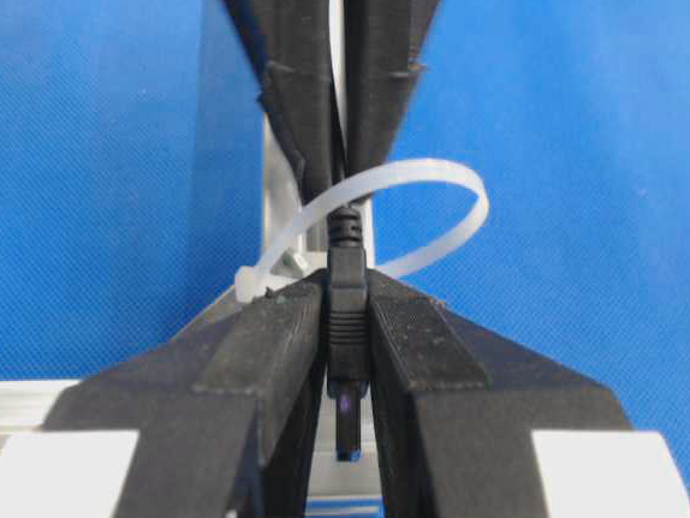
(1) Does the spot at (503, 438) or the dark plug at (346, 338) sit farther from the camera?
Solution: Comparing the spot at (503, 438) with the dark plug at (346, 338), the object at greater depth is the dark plug at (346, 338).
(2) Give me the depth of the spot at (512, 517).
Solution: The z-distance from the camera to the spot at (512, 517) is 6.1cm.
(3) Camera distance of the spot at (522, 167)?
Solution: The spot at (522, 167) appears at a camera distance of 24.7cm.
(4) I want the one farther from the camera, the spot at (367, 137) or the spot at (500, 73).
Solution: Seen from the camera, of the spot at (367, 137) and the spot at (500, 73) the further one is the spot at (500, 73).
